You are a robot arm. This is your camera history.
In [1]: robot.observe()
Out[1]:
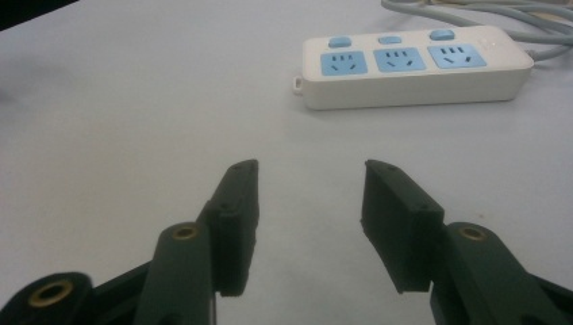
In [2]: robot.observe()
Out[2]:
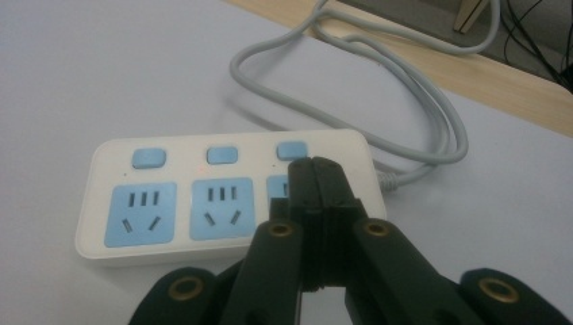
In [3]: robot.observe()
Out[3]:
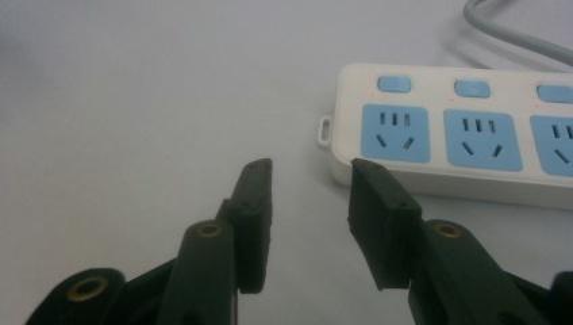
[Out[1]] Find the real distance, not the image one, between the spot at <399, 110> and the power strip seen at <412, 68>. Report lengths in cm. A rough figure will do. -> 3 cm
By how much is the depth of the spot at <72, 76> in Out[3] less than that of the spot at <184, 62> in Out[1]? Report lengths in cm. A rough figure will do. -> 8 cm
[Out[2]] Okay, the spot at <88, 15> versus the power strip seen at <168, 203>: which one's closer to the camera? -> The power strip seen at <168, 203>
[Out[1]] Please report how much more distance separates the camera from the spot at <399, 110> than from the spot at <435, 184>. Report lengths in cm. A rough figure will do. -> 5 cm
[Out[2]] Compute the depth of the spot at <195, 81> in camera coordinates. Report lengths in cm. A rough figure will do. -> 24 cm
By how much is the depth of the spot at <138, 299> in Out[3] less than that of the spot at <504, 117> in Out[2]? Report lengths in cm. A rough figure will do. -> 19 cm
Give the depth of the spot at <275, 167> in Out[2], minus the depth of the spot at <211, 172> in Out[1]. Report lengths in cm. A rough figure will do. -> -3 cm
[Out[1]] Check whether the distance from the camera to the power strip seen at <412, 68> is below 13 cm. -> No
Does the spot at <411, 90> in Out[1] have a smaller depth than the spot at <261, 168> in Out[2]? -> No
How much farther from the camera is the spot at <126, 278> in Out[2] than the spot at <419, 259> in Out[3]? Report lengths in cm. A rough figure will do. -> 10 cm
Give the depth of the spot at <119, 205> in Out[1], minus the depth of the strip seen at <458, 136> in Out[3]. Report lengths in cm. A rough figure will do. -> 4 cm
